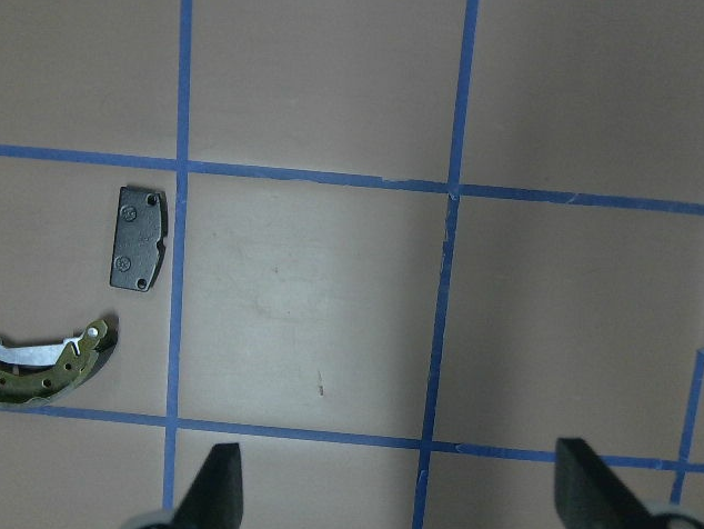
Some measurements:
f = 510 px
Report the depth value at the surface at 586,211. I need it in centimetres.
44.9
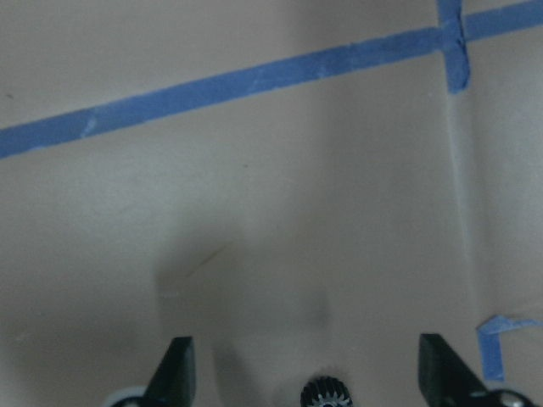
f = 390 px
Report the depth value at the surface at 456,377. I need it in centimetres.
11.6
